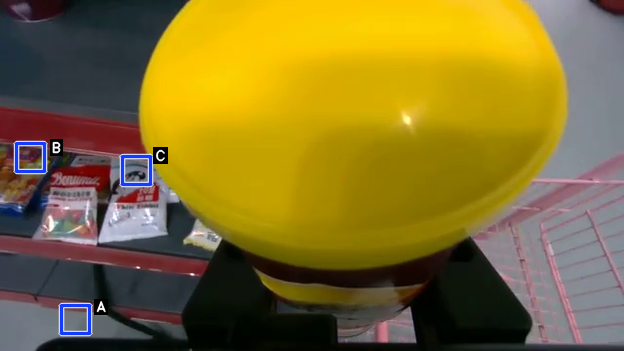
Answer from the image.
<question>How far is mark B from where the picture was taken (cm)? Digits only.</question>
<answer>72.9</answer>
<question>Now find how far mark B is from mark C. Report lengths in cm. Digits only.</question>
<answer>25.7</answer>
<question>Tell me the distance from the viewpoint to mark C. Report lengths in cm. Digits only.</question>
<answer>70.4</answer>
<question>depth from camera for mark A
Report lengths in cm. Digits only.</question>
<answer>99.6</answer>
